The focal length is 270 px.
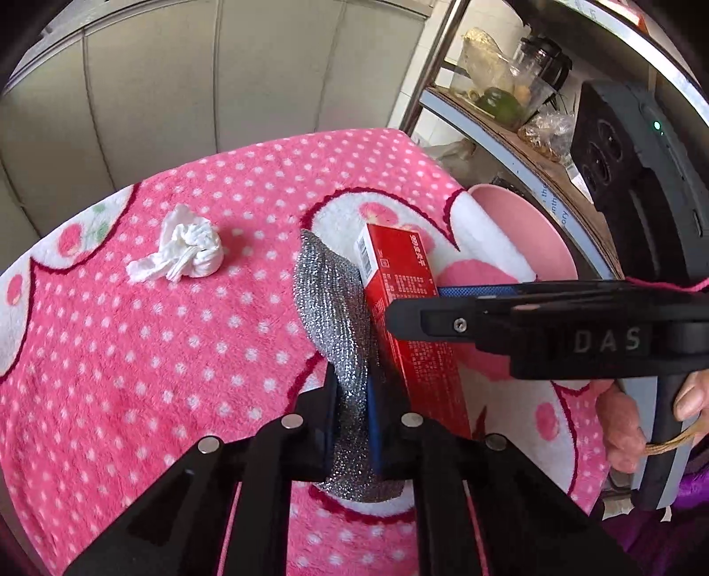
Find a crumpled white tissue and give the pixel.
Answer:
(186, 253)

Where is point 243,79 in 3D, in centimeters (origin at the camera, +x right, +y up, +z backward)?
(-34.3, 69.4, -59.4)

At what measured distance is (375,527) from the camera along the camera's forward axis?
0.108m

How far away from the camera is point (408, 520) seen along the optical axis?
0.369 ft

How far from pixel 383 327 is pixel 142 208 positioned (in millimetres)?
201

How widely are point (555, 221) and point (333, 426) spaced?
514 mm

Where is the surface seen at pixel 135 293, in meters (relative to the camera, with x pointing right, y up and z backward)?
(-0.140, 0.005, -0.136)

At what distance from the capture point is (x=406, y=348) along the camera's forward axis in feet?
0.418

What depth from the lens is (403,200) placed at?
235 millimetres

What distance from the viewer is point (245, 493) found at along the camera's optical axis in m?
0.049

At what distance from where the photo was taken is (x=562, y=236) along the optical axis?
0.389 metres

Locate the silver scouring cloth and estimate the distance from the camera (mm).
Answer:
(330, 310), 123 mm

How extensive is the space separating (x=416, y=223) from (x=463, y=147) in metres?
0.545

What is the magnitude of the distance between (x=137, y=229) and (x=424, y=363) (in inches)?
8.49

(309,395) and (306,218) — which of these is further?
(306,218)

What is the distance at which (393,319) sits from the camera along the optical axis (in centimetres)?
12.0

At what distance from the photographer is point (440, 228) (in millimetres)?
230

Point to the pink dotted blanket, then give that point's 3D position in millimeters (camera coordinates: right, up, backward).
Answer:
(155, 355), at (-113, -31, -125)

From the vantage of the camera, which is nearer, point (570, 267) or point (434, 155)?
point (570, 267)

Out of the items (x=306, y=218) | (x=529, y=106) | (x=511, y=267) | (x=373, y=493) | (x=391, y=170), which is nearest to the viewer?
(x=373, y=493)
